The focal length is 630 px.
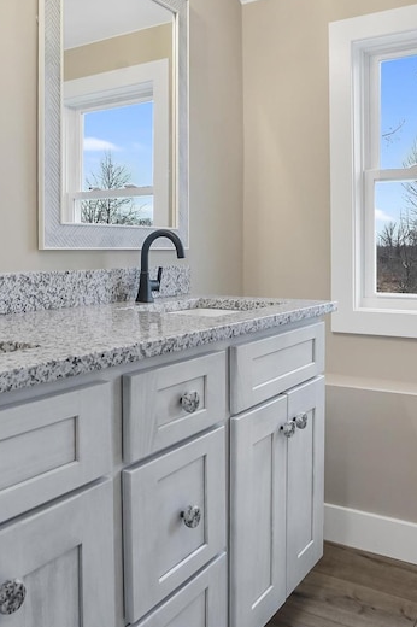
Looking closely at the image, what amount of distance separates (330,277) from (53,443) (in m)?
1.74

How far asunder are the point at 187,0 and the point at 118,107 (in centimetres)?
63

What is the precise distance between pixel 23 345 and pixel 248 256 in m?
1.72

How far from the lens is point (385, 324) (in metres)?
2.45

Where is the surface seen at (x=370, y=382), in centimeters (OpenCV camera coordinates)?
(60, 25, 245)

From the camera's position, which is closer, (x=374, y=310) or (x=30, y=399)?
(x=30, y=399)

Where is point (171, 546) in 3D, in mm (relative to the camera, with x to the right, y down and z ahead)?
(-76, 458, 1314)

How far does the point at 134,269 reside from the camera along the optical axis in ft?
6.90

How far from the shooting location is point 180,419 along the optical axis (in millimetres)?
1314

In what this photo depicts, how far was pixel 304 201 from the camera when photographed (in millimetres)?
2577

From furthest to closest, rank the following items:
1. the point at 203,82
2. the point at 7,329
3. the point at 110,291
the point at 203,82 → the point at 110,291 → the point at 7,329

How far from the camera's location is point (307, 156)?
2549 mm

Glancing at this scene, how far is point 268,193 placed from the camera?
266cm

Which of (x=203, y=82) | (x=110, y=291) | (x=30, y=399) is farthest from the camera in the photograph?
(x=203, y=82)

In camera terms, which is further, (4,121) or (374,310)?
(374,310)

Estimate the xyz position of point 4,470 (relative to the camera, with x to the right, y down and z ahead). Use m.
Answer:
(-0.29, 0.22, 0.91)

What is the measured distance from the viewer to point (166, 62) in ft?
7.15

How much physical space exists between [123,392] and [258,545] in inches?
28.6

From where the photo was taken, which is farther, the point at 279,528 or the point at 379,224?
the point at 379,224

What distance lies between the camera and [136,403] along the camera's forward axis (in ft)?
3.86

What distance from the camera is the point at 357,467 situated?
7.94ft

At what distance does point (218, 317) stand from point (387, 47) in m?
1.51

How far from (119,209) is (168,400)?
0.92m
